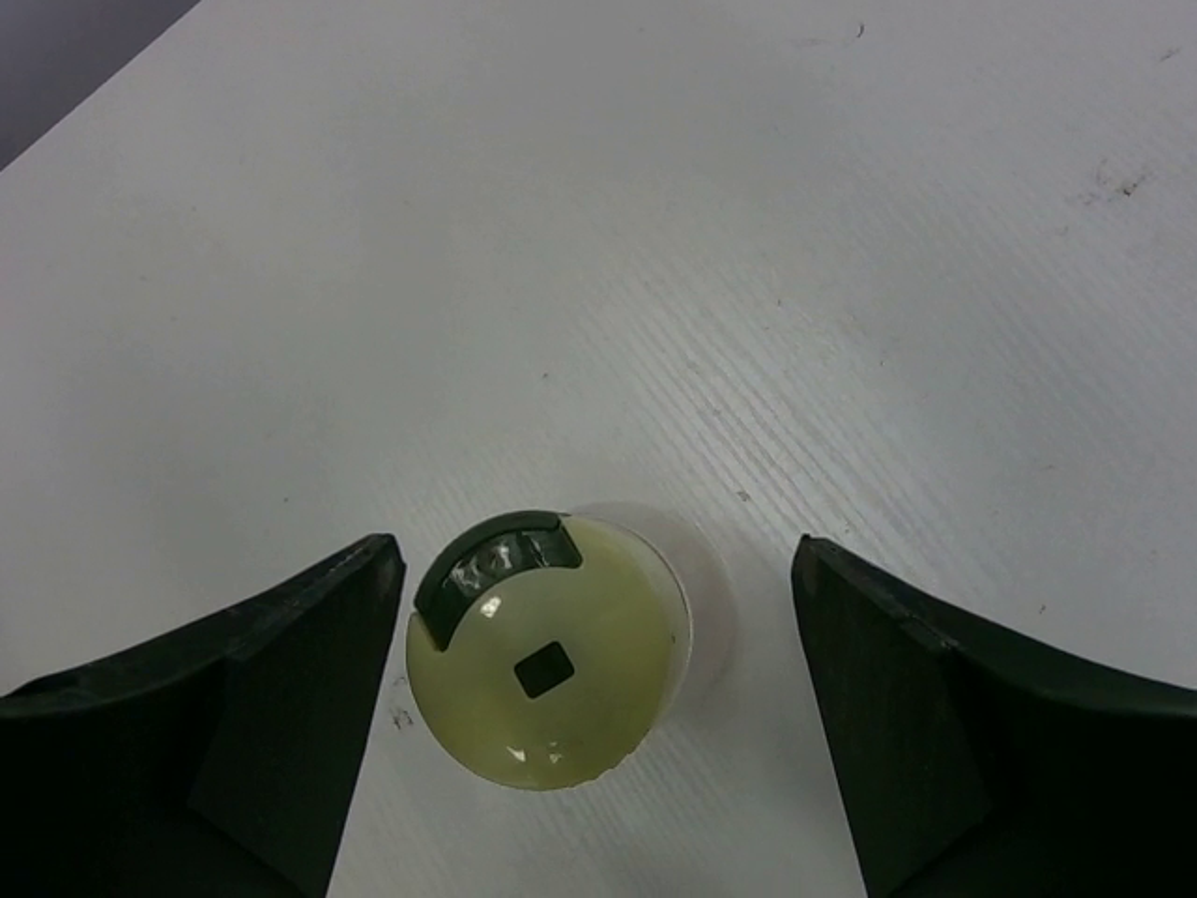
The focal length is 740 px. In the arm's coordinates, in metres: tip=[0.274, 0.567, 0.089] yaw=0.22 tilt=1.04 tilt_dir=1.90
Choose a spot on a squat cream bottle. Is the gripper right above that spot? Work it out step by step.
Squat cream bottle: pixel (543, 674)
Going straight down, the gripper lands at: (592, 549)
Gap right in the picture: about -0.003 m
Gap up in the picture: about -0.021 m
Picture right, in the arm's axes = (cos(yaw), sin(yaw)) = (cos(0.22), sin(0.22)) = (0.976, 0.218)
Picture up, in the arm's axes = (-sin(yaw), cos(yaw)) = (-0.218, 0.976)
Move = gap right * picture right + gap up * picture up = -0.003 * (0.976, 0.218) + (-0.021) * (-0.218, 0.976) = (0.002, -0.021) m
New position = tip + move = (0.274, 0.567) + (0.002, -0.021) = (0.276, 0.546) m
Length of the move = sqrt(0.002^2 + (-0.021)^2) = 0.021 m
Lined up (within 0.02 m)? 0.021 >= 0.02, so no
